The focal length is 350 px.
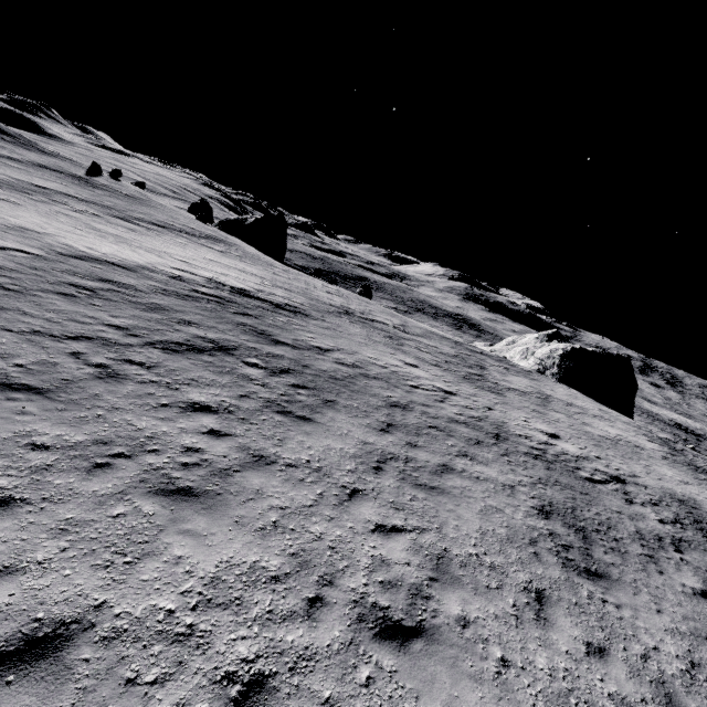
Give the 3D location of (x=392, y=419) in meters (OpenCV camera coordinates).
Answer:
(1.35, 2.27, 12.21)

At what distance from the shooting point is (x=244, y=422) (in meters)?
8.66

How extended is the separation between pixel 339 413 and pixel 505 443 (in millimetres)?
7462

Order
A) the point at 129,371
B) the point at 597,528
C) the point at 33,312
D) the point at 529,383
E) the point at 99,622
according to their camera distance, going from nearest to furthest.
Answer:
the point at 99,622, the point at 129,371, the point at 33,312, the point at 597,528, the point at 529,383

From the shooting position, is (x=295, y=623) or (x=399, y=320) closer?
(x=295, y=623)

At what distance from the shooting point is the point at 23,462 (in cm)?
544

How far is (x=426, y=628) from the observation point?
542 centimetres

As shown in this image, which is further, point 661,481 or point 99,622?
point 661,481

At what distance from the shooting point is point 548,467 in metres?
13.5

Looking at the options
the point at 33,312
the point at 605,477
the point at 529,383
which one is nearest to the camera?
the point at 33,312

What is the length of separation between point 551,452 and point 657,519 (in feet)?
12.8

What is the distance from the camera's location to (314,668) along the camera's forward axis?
14.2ft

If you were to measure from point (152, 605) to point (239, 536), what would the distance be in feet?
4.93

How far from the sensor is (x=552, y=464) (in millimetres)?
14031

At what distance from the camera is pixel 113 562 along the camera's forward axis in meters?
4.60

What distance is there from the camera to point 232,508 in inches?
241

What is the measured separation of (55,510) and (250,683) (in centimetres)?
350

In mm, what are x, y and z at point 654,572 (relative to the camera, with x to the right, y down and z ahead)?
(8030, 5849, 9430)

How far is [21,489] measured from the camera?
503cm

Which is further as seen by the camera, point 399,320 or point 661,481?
point 399,320

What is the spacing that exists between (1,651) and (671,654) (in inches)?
417

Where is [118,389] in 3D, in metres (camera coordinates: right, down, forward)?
(-5.30, 0.81, 7.98)

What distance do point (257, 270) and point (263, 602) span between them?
1099 inches
